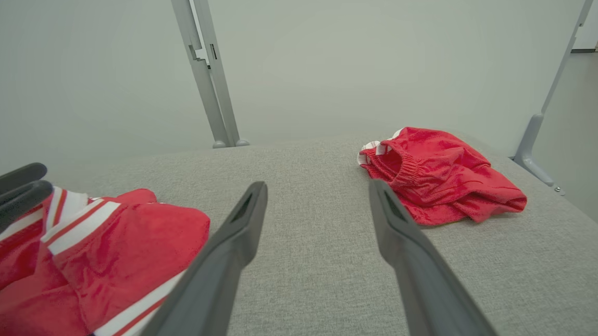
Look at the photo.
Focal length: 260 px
> The jersey at <104, 251> closer than the spot at <245, 118>? (yes/no)
Yes.
> How much distance separates the camera from the spot at <61, 234>?
Close to 6.9 inches.
> Give me the direct distance from the spot at <506, 227> to the jersey at <104, 251>.
approx 14.4 inches
